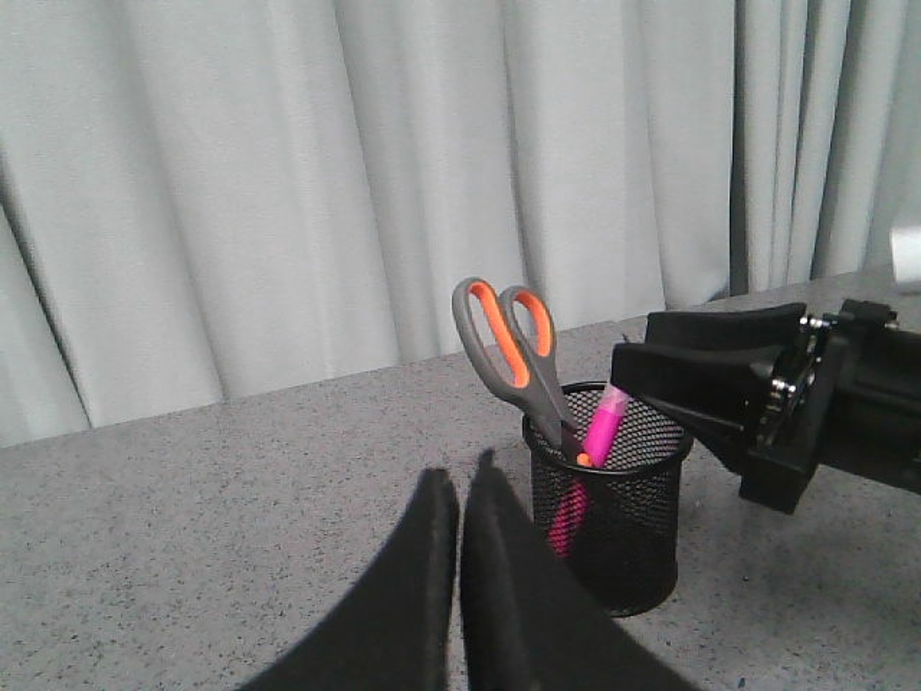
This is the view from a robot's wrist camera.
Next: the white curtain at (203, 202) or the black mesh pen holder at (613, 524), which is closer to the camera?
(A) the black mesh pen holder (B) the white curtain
(A) the black mesh pen holder

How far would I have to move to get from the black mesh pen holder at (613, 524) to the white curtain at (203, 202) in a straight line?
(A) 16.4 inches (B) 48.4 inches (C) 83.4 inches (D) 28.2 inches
(A) 16.4 inches

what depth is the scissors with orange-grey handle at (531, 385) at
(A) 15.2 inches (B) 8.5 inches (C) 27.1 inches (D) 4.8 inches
(A) 15.2 inches

